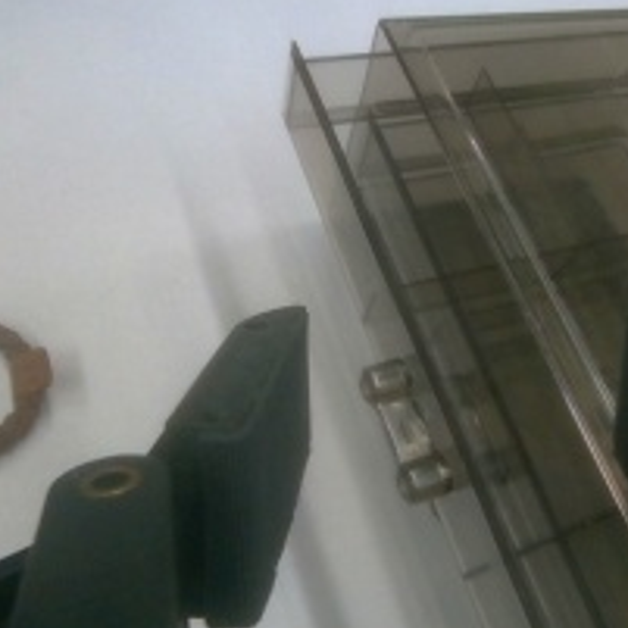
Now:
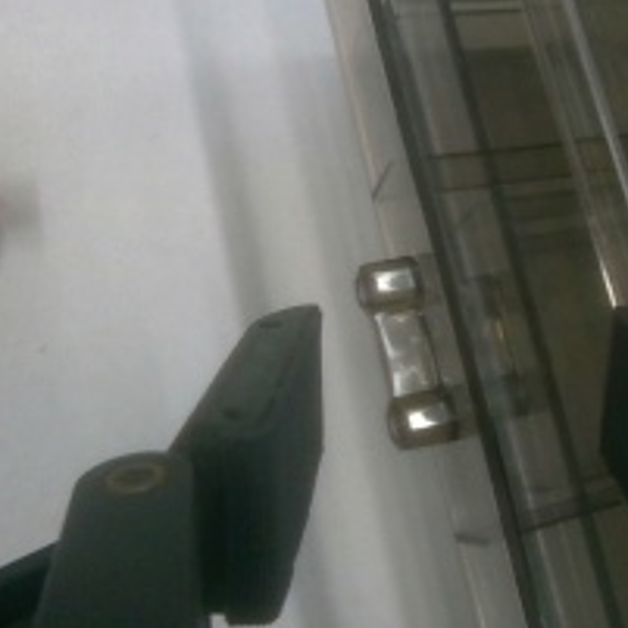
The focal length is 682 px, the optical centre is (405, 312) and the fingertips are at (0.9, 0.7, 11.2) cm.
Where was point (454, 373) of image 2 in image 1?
[445, 440]
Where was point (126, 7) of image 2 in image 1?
[142, 207]
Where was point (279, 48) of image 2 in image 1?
[268, 223]
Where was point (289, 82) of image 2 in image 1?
[278, 249]
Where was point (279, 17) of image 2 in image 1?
[266, 200]
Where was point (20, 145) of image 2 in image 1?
[65, 322]
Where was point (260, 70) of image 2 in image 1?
[254, 242]
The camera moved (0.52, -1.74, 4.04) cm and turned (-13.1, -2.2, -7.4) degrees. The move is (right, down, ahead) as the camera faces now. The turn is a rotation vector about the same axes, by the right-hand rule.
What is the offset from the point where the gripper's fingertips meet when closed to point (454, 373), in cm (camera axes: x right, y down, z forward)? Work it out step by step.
In image 1: (445, 440)
Lens distortion: small
With the camera's turn undone = (445, 440) rotated by (13.1, 2.2, 7.4) degrees = (464, 289)
Shift in y = 289 - 373 = -84 px
Pixels from centre = 289 - 312 = -23 px
Depth = (focal length * move down - pixels from centre * move ahead) / shift = (682 * (-1.74) - (-23) * 4.04) / (-84) = (-1186.68 - (-92.92)) / (-84) = -1093.76 / (-84) = 13.0 cm
Right of the camera = (x - centre x) * depth / focal length = (454 - 405) * 13.0 / 682 = 0.9 cm
Down from the camera = (y - centre y) * depth / focal length = (373 - 312) * 13.0 / 682 = 1.2 cm
Offset = (right, down, depth) - fingertips = (0.9, 1.2, 13.0) - (0.9, 0.7, 11.2) = (0.0, 0.5, 1.8) cm
Between the fingers? no
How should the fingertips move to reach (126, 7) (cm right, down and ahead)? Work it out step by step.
In image 1: (142, 207)
Lens distortion: small
With the camera's turn undone = (142, 207) rotated by (13.1, 2.2, 7.4) degrees = (181, 7)
Shift in x = 181 - 126 = 55 px
Pixels from centre = 181 - 405 = -224 px
Depth = (focal length * move right - pixels from centre * move ahead) / shift = (682 * 0.52 - (-224) * 4.04) / 55 = (354.64 - (-904.96)) / 55 = 1259.6 / 55 = 22.9 cm
Right of the camera = (x - centre x) * depth / focal length = (126 - 405) * 22.9 / 682 = -9.4 cm
Down from the camera = (y - centre y) * depth / focal length = (7 - 312) * 22.9 / 682 = -10.2 cm
Offset = (right, down, depth) - fingertips = (-9.4, -10.2, 22.9) - (0.9, 0.7, 11.2) = (-10.3, -10.9, 11.7) cm
Between the fingers? no
